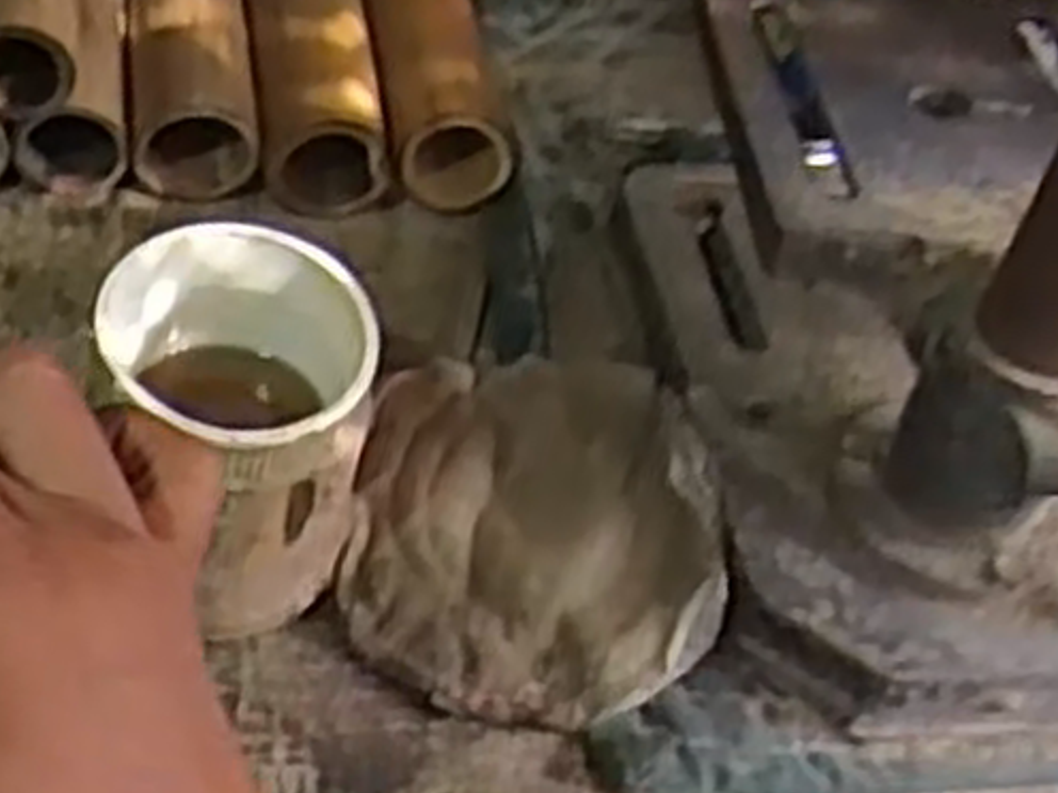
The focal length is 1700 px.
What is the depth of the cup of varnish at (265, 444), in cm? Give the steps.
Opposite edges: (236, 221), (236, 639)
Actual size ≈ 15.0 cm
Size in pixels = 639 − 221 = 418 px
Depth = focal length × actual size ÷ size in pixels = 1700 × 15.0 ÷ 418 = 61.0 cm
